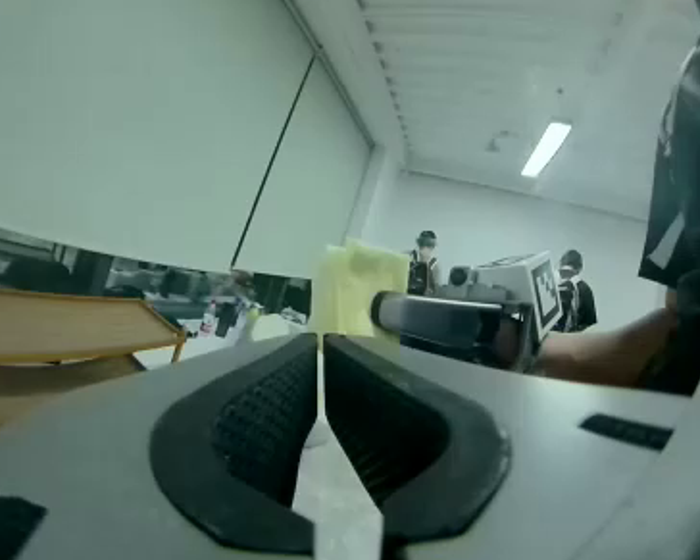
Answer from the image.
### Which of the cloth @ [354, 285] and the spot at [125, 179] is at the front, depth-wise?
The cloth @ [354, 285], it seems.

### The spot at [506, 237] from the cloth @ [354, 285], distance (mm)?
The distance is about 4505 mm.

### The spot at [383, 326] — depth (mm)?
That's 206 mm.

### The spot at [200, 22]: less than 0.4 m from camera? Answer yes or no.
no

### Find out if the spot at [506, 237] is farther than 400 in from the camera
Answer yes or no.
no

